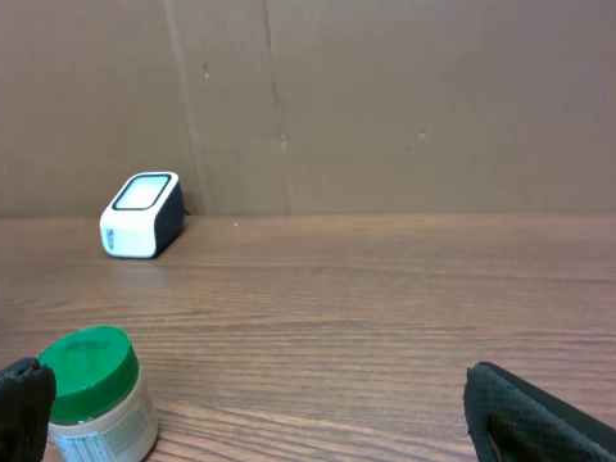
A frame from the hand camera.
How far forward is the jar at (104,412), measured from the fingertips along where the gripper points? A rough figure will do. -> Approx. 11 cm
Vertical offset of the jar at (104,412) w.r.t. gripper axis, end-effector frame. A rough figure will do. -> Down: 14 cm
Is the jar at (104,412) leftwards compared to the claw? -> Yes
